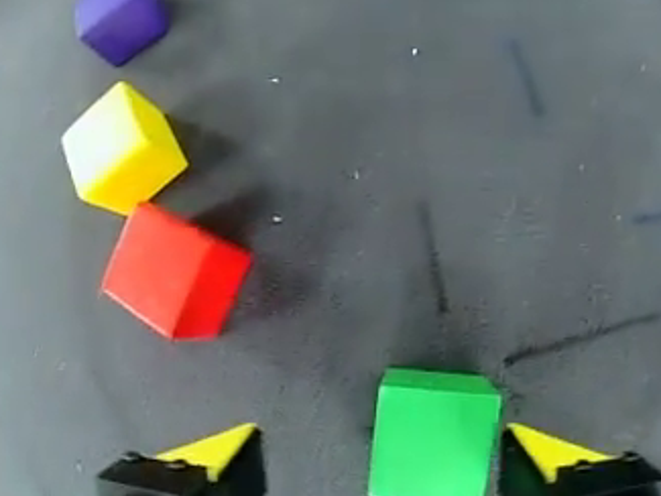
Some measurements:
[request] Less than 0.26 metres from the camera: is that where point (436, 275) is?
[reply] yes
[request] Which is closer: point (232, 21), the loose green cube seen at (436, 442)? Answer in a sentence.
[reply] The loose green cube seen at (436, 442) is closest.
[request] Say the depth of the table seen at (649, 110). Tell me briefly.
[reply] Approximately 0.120 metres.
